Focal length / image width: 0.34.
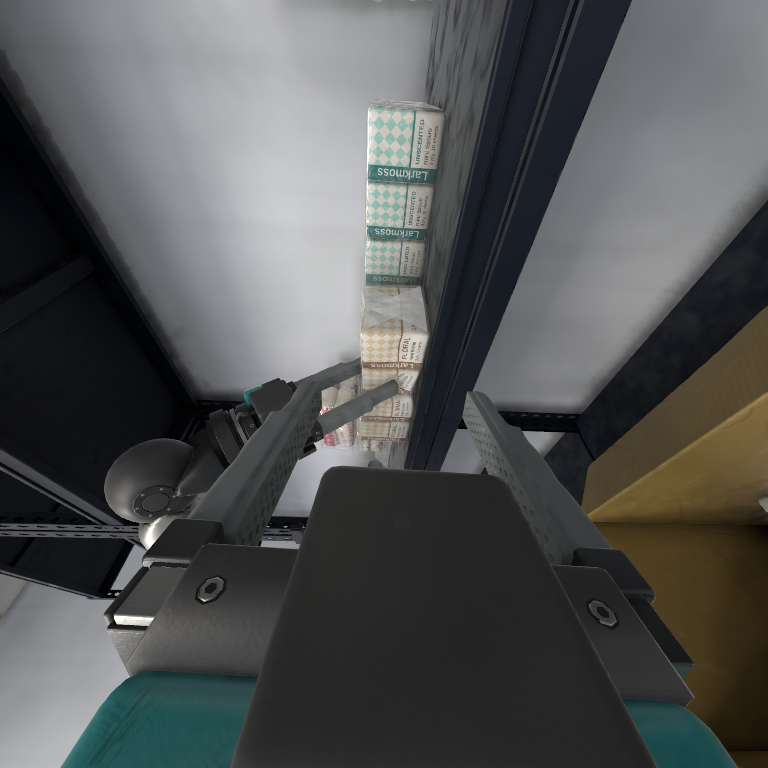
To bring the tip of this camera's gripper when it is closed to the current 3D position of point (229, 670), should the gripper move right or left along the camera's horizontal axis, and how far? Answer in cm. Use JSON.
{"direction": "left", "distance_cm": 2.7}

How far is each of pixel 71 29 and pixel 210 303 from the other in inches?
15.43

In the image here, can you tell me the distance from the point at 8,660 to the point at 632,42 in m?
2.85

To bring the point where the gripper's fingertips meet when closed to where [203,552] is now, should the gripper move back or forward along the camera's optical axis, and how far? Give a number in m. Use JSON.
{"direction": "back", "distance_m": 0.112}

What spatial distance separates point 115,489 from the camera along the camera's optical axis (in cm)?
22.5

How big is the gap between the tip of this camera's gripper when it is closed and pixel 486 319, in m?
0.14

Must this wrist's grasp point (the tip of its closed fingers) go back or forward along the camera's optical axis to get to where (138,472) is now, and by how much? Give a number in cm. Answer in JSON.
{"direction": "forward", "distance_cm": 6.0}

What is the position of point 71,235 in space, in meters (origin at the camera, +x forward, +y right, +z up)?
(0.513, -0.543, 0.258)

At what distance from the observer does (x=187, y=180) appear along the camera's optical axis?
0.49 metres

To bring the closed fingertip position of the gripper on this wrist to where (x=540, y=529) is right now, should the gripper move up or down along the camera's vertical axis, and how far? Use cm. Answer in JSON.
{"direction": "down", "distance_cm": 3.2}

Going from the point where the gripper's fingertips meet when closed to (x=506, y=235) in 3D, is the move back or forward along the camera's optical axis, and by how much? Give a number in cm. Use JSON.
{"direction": "forward", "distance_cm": 3.6}

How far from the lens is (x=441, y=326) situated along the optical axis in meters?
0.26

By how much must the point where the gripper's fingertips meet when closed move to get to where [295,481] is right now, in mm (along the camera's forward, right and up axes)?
(1113, -389, -414)

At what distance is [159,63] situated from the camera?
0.40 meters

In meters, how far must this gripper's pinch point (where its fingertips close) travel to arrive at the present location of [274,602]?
0.12

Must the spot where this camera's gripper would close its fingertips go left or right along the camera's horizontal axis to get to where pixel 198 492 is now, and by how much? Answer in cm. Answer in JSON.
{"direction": "left", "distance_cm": 16.1}

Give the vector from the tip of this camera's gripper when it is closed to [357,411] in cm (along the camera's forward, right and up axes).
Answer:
(14.3, -3.3, -2.0)

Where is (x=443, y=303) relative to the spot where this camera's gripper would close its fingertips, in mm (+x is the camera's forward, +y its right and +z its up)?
(75, 44, 75)

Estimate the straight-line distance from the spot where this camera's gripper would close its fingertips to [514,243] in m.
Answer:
0.14

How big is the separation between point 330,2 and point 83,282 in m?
0.60
